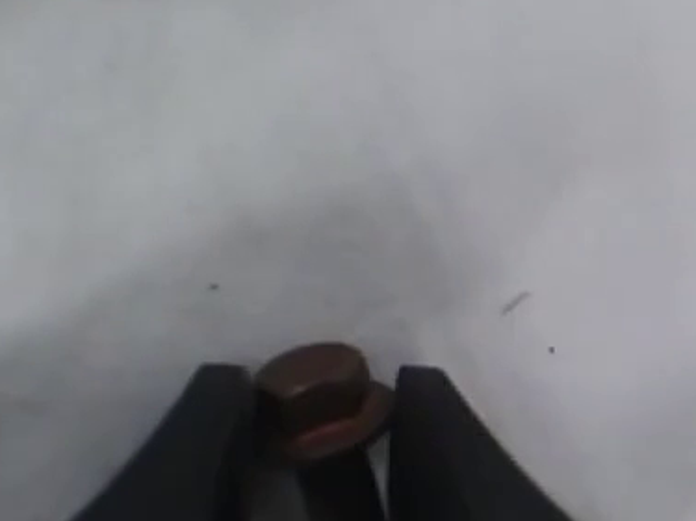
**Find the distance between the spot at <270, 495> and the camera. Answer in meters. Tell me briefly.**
That's 0.123 meters.

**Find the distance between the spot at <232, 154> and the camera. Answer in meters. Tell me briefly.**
That's 0.120 meters.

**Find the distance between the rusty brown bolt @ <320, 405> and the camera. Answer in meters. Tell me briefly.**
That's 0.112 meters.

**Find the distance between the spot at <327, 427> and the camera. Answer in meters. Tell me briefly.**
That's 0.113 meters.

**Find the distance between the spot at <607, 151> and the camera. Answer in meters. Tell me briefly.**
That's 0.143 meters.

